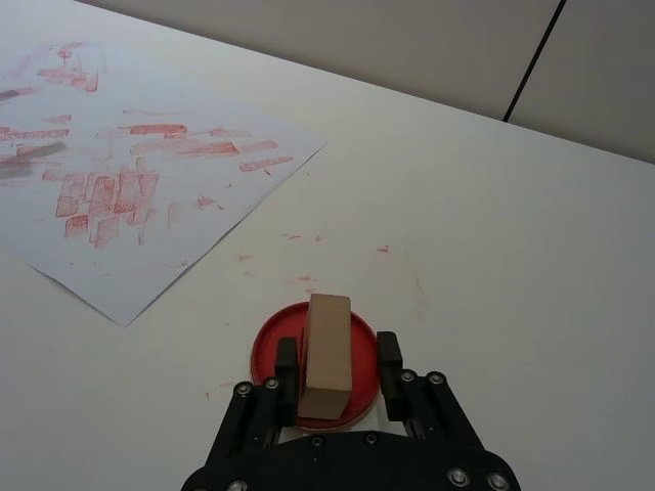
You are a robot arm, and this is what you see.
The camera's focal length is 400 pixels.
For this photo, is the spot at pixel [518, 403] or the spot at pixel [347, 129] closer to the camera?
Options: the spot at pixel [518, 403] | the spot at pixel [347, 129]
the spot at pixel [518, 403]
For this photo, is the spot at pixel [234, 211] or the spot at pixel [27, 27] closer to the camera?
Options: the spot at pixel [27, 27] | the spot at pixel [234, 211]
the spot at pixel [234, 211]
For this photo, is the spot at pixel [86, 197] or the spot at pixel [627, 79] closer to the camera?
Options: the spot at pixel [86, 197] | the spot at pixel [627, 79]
the spot at pixel [86, 197]
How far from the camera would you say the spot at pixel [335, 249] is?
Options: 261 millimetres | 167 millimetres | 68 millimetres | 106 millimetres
261 millimetres
